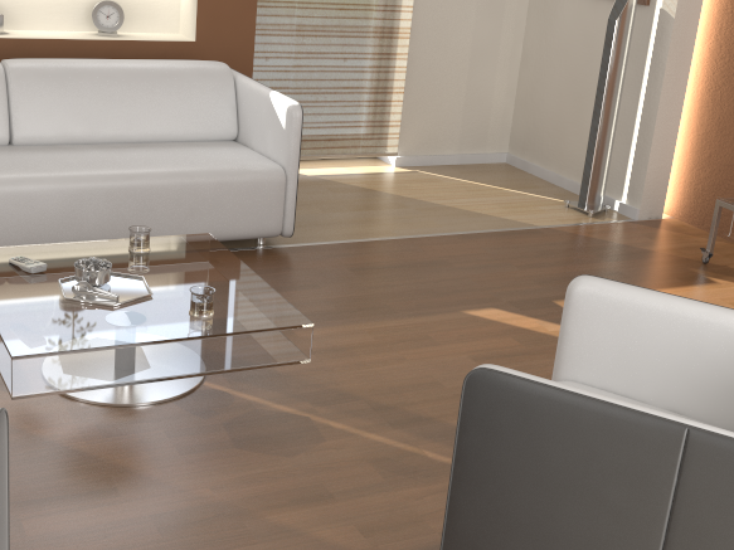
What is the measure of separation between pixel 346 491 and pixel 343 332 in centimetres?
112

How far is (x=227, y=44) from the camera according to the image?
18.9 feet

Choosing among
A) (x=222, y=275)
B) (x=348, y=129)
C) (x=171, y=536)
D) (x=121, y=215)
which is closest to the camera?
(x=171, y=536)

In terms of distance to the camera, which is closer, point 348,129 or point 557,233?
point 557,233

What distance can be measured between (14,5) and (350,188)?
196 cm

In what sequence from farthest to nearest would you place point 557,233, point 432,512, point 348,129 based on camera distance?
point 348,129 > point 557,233 > point 432,512

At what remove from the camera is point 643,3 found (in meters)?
5.79

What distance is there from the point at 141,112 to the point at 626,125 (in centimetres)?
261

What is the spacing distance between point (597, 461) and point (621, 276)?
2923 millimetres

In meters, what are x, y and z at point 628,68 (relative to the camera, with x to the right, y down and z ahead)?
(1.40, -1.10, 5.97)

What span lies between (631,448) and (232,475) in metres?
1.27

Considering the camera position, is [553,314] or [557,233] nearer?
[553,314]

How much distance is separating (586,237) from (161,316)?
286cm

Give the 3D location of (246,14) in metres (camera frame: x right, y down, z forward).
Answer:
(-0.63, -1.35, 5.75)

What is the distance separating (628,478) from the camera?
2237 millimetres

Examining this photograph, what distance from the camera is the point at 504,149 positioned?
6963 mm

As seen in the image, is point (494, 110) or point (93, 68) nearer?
point (93, 68)

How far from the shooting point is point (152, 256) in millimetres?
3835

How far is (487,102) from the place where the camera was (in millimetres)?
6786

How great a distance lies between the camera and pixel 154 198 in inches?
180

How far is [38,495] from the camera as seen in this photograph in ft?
9.53

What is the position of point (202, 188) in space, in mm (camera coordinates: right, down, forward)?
(-691, -364, 4654)

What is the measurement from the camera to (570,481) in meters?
2.29
